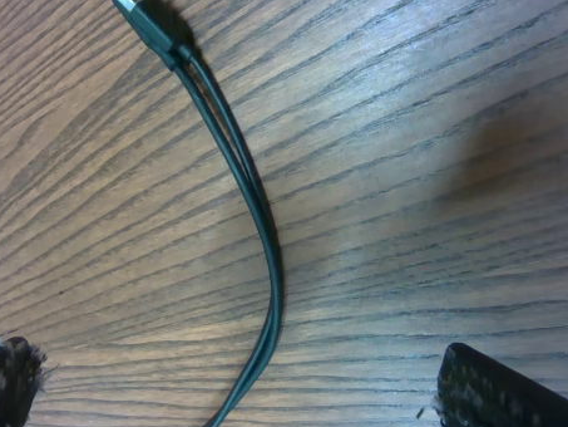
### checking depth order, the spot at pixel (x=331, y=322) or the spot at pixel (x=287, y=30) nearer the camera?
spot at pixel (x=287, y=30)

### Range to the spot at pixel (x=518, y=191), in millimetres? No need to be exact.
130

### how far away is the spot at pixel (x=380, y=123) from the camera in this shot
Give it in millimetres. No need to be exact.
137

